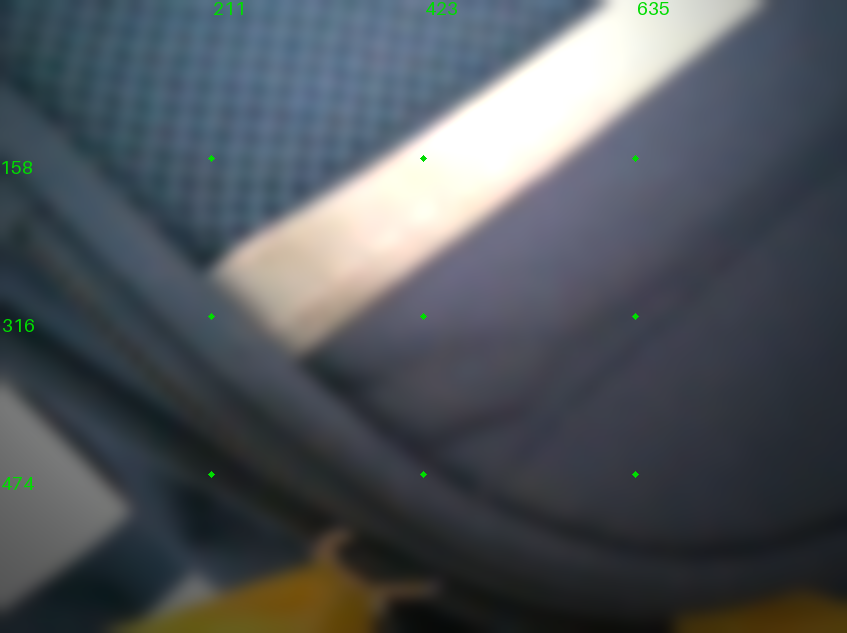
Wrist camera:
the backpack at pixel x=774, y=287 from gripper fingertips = 0.047 metres.
